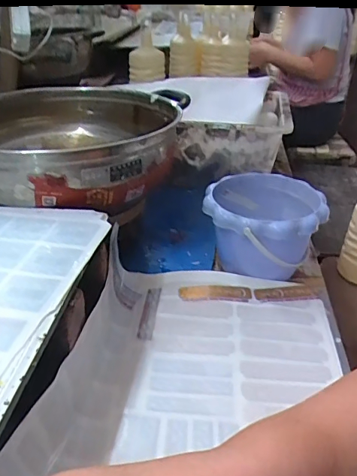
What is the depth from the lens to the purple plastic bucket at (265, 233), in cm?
59.4
